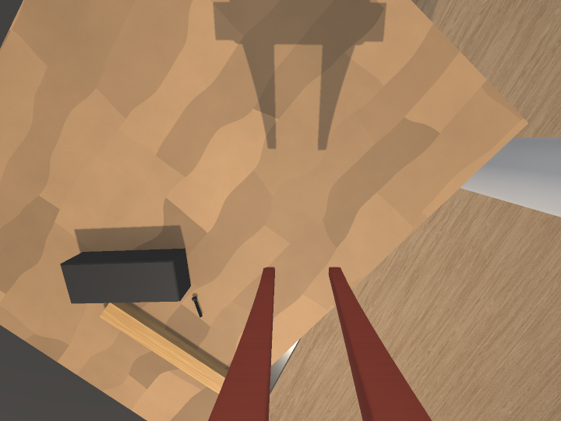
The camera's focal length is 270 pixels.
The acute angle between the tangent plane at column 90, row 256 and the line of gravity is 0°.
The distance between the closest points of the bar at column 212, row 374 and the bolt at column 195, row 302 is 0.037 meters.
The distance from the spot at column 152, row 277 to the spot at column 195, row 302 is 0.052 meters.
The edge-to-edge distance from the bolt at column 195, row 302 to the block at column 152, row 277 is 0.012 meters.
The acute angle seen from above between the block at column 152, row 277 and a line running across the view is 3°.
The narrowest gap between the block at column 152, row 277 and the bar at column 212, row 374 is 0.010 meters.
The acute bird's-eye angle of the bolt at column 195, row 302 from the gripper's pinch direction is 76°.
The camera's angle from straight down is 15°.
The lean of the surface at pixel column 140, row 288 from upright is 90°.
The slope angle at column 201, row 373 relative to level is 0°.
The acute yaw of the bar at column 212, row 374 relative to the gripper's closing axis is 39°.
